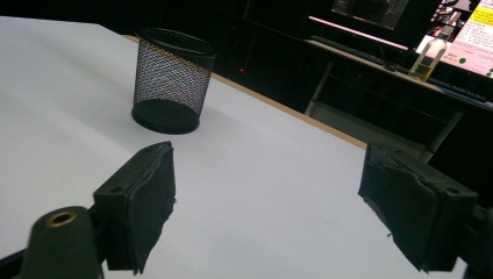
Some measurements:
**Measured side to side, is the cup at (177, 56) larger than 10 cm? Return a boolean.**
False

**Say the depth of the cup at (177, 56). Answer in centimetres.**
25.0 cm.

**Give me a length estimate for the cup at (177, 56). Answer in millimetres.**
122 mm.

